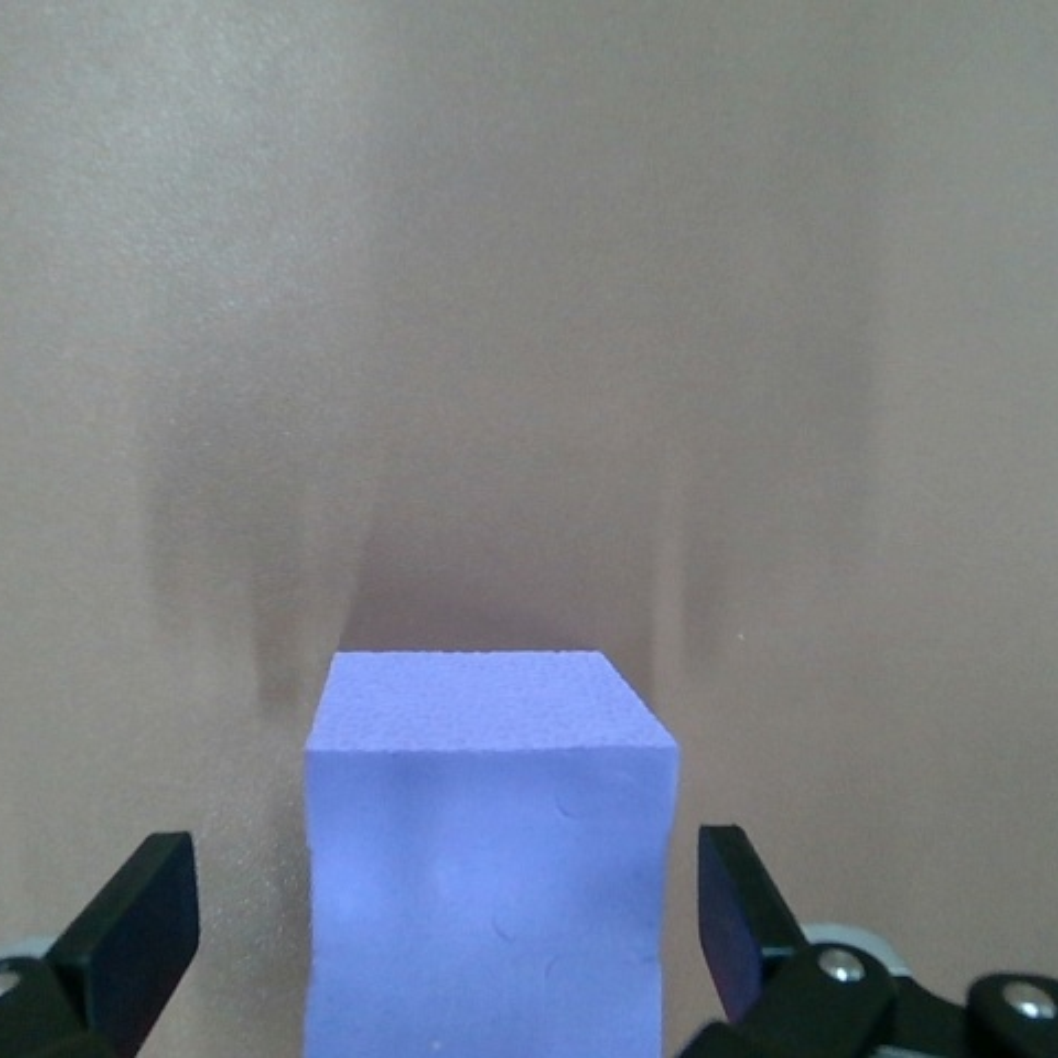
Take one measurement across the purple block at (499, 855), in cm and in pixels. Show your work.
Physical size ≈ 5.7 cm
Opposite edges: (311, 855), (664, 855)
Apparent size = 664 - 311 = 353 px
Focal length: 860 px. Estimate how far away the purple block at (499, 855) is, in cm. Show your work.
Depth = focal length * physical size / apparent size = 860 * 5.7 / 353 = 13.9 cm
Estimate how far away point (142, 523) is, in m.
0.183
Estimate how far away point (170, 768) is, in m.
0.189
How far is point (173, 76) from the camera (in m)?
0.174
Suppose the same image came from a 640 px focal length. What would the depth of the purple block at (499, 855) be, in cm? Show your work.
Depth = focal length * physical size / apparent size = 640 * 5.7 / 353 = 10.3 cm
